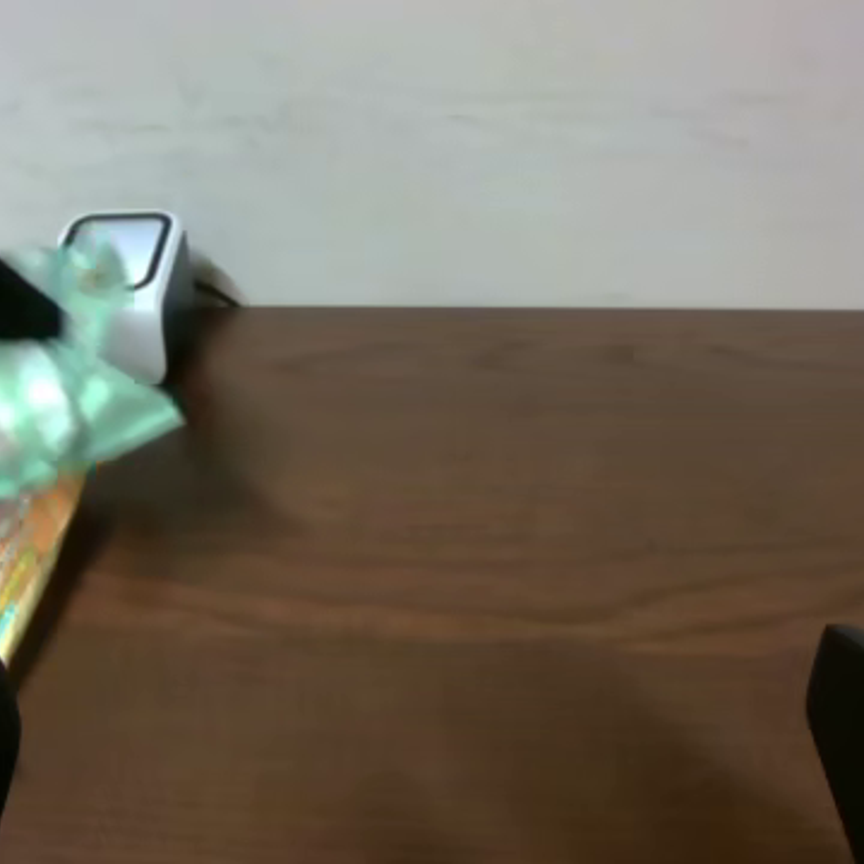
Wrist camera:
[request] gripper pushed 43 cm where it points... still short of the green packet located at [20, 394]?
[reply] No
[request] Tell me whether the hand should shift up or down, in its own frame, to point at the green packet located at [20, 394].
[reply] Shift down.
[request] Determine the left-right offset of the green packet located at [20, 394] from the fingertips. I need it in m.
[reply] Just about 0.14 m left.
